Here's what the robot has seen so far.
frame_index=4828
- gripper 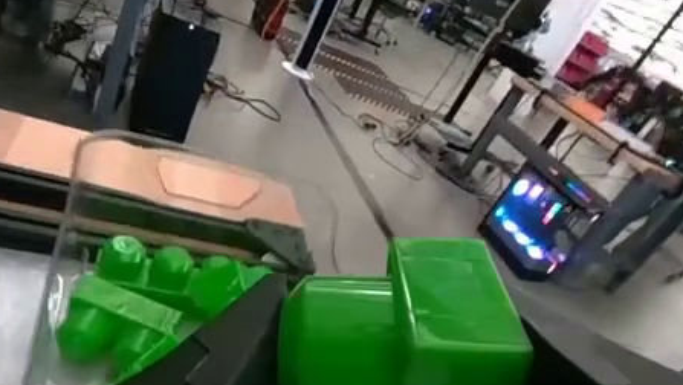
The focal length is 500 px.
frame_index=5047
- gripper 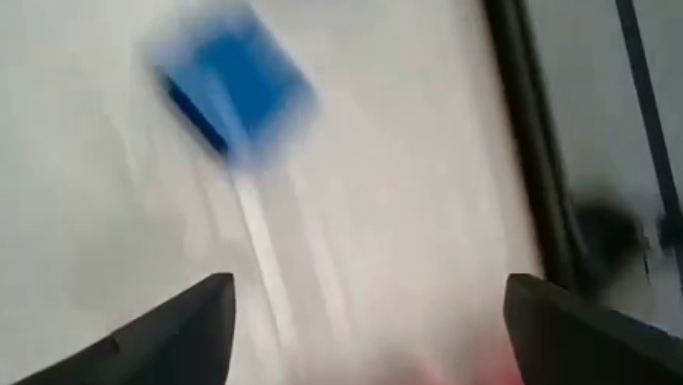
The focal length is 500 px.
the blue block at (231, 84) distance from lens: 0.24 m
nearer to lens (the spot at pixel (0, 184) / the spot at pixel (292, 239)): the spot at pixel (0, 184)
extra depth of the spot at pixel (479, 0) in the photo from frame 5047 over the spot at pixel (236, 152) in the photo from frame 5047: 0.09 m
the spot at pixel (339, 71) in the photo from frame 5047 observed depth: 0.30 m
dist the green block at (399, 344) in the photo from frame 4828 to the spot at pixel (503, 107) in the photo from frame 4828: 3.44 m
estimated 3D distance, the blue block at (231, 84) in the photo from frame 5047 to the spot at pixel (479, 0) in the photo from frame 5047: 0.19 m
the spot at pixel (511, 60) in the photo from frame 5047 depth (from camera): 0.33 m
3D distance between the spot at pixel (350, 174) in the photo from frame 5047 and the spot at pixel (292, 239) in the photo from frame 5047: 0.05 m
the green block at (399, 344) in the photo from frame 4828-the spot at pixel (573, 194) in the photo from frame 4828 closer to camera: the green block at (399, 344) in the photo from frame 4828
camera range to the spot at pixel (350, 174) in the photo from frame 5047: 0.30 m
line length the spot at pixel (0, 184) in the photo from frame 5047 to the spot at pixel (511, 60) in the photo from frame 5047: 0.30 m
